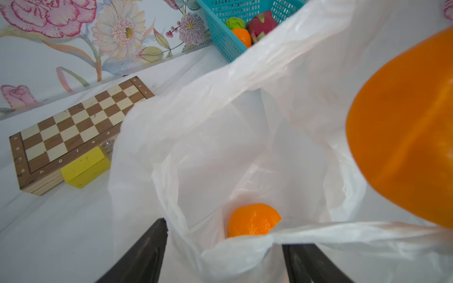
Query: Given that the orange at pixel (253, 219) won't move, must the yellow block at pixel (92, 164) go left or right to reach it?
Result: right
Query: With the chessboard at pixel (63, 137) as the goal, is the required motion of the orange at pixel (253, 219) to the left or to the right in the image?
Result: left
Query: Which way in the image, up or down, should the robot move the orange at pixel (253, 219) to put it at the yellow block at pixel (92, 164)?
Result: up
